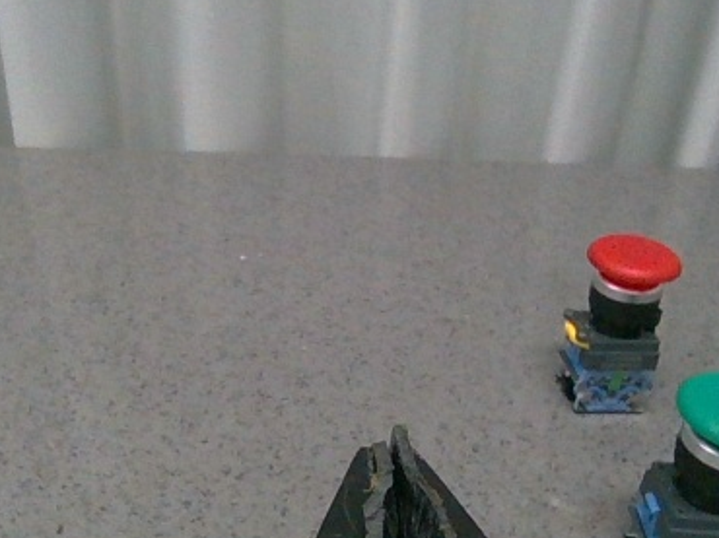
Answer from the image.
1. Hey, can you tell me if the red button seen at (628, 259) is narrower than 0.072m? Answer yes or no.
yes
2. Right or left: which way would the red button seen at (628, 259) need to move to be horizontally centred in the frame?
left
